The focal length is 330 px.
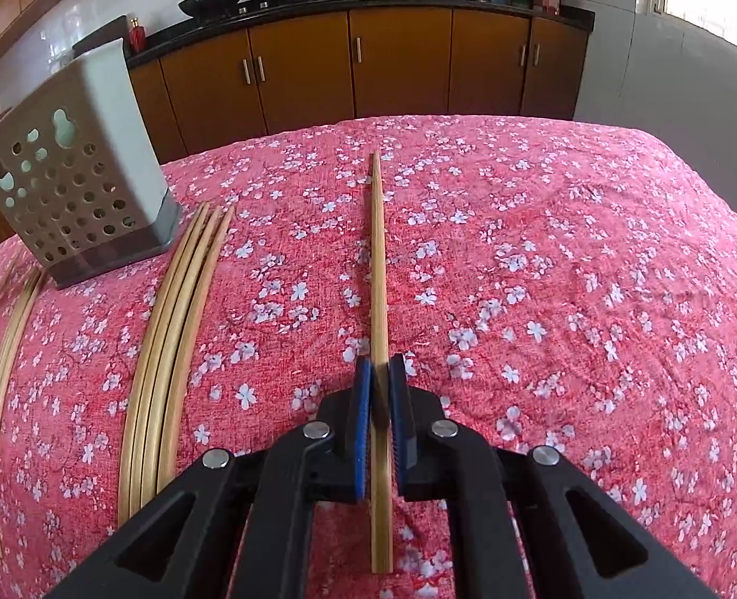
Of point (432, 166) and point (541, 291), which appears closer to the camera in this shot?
point (541, 291)

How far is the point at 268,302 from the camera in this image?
0.162m

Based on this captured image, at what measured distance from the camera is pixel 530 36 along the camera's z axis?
3.203ft

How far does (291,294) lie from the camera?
165 mm

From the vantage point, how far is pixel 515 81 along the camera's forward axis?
45.97 inches

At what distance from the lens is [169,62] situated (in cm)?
85.9

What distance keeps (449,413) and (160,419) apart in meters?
0.126

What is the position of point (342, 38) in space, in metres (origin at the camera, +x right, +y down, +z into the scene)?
(-0.111, -0.997, 0.966)

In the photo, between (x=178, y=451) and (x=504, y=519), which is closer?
(x=504, y=519)

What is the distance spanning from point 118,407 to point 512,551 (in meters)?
0.174

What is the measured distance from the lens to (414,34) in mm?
981

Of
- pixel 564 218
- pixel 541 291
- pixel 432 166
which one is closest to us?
pixel 541 291

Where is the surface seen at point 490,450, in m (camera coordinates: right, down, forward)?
(0.029, 0.037, 0.069)

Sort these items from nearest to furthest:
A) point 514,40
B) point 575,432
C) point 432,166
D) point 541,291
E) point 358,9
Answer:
point 575,432 < point 541,291 < point 432,166 < point 358,9 < point 514,40

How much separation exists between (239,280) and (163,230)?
0.269ft

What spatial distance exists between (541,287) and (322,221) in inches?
5.29

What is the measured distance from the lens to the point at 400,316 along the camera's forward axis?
0.151m

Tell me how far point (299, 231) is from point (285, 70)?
4.035 ft

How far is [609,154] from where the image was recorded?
10.53 inches

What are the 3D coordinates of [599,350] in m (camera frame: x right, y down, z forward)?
(0.112, 0.026, 0.129)

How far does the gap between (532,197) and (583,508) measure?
0.214 m

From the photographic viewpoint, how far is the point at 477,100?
1.251 meters

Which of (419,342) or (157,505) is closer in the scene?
(157,505)
